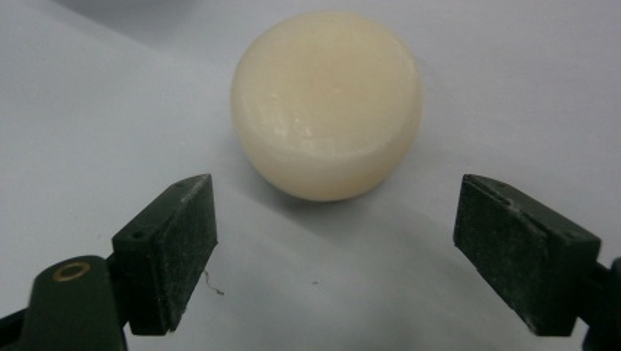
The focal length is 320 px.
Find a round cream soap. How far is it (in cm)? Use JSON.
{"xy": [327, 103], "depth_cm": 9.8}
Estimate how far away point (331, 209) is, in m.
0.123
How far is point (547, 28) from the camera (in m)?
0.139
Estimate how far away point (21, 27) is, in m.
0.168
